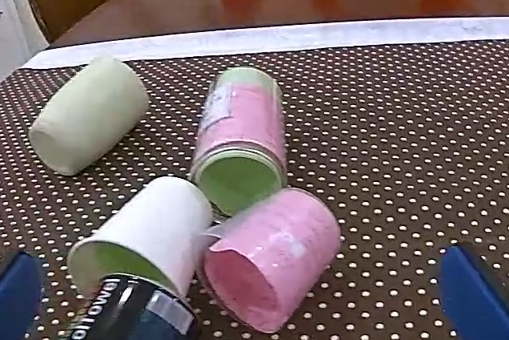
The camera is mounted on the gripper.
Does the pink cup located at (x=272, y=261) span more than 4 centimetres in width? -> Yes.
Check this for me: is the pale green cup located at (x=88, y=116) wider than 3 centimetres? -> Yes.
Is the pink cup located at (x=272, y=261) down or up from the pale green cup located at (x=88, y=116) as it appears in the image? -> Down.
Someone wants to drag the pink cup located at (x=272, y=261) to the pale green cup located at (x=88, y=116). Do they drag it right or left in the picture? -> Left.
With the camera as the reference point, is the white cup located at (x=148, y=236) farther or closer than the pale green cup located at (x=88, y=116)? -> Closer.
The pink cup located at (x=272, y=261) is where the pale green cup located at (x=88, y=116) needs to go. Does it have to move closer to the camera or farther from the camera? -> Closer.
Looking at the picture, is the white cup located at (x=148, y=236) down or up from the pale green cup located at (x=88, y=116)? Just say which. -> Down.
